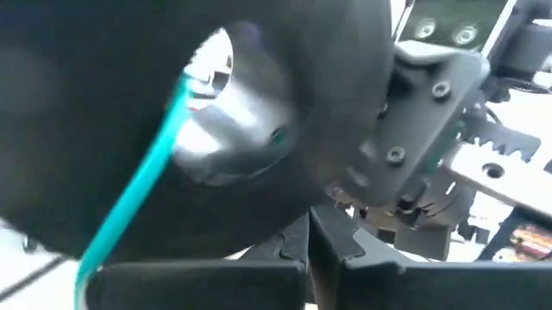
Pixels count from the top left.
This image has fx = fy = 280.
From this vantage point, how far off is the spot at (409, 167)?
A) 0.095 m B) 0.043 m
A)
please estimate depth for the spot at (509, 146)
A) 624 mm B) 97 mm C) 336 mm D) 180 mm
B)
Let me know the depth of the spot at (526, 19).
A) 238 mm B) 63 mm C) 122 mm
C)
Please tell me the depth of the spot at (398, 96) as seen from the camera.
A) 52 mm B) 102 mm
B)
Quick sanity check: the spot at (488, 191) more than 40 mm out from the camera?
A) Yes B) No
A)
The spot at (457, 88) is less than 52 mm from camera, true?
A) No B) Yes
A)
